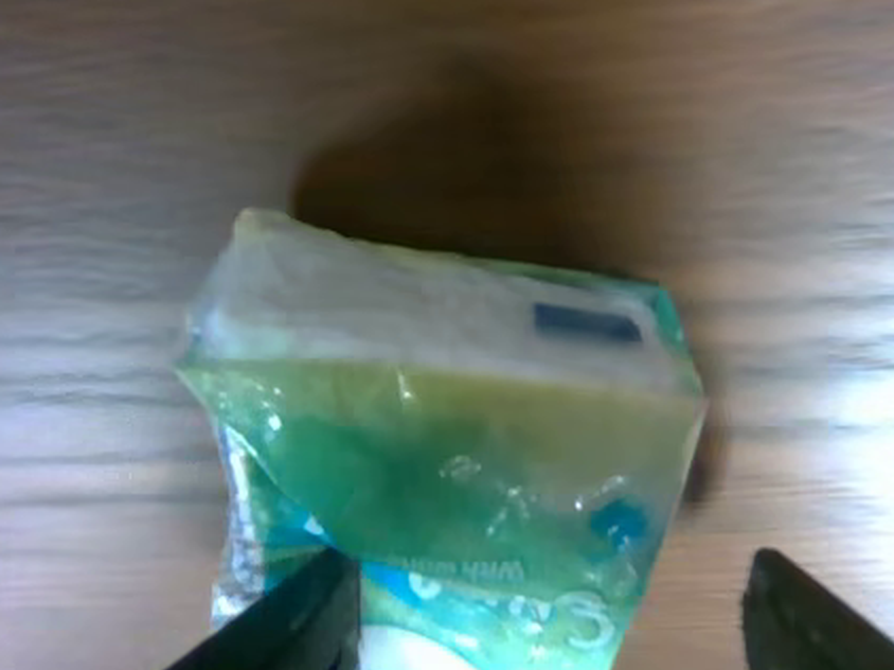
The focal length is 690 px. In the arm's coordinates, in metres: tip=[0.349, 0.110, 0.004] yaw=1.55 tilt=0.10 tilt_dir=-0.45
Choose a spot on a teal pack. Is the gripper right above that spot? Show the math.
Teal pack: at (452, 397)
Spot straight below the gripper: (549, 583)
Offset right in the image ≈ -0.011 m
Offset up in the image ≈ 0.033 m
Image right, in the arm's axes = (cos(yaw), sin(yaw)) = (cos(1.55), sin(1.55)) = (0.021, 1.000)
Image up, in the arm's axes = (-sin(yaw), cos(yaw)) = (-1.000, 0.021)
Move = offset right × image right + offset up × image up = -0.011 × (0.021, 1.000) + 0.033 × (-1.000, 0.021) = (-0.033, -0.010) m
Target = tip + move = (0.349, 0.110) + (-0.033, -0.010) = (0.316, 0.100) m
Length of the move = √((-0.033)² + (-0.010)²) = 0.034 m
Lined up (within 0.02 m)? 0.034 ≥ 0.02, so no
